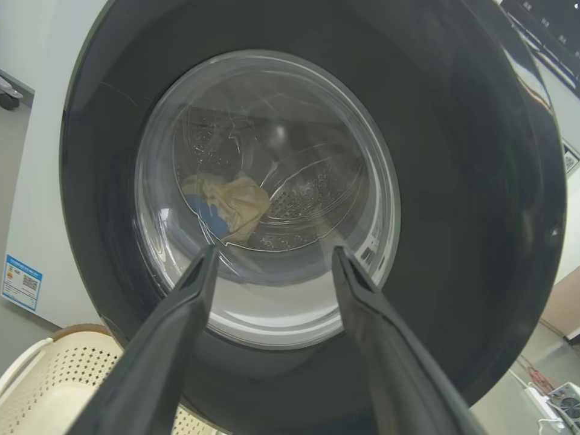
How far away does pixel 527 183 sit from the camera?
19.3 centimetres

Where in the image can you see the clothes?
[235, 202]

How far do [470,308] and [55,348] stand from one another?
1.722ft

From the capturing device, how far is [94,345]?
0.453 meters

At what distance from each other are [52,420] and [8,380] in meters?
0.162

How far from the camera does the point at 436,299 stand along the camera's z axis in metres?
0.238

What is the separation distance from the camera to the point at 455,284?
23.0cm

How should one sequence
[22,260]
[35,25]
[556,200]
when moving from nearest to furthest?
[556,200] < [22,260] < [35,25]

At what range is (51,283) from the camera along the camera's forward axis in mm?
459

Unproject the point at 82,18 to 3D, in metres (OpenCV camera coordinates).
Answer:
(-0.223, -0.215, 0.290)

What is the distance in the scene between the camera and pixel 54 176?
1.230 feet

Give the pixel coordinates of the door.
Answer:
[462, 182]

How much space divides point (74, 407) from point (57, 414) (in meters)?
0.024

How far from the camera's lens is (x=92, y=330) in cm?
43.6

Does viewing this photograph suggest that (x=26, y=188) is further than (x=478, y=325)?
Yes

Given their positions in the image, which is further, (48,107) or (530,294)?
(48,107)

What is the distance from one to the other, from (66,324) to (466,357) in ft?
1.978

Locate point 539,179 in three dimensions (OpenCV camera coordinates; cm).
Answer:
(15.7, -2.4, 18.8)

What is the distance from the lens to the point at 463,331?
0.742ft
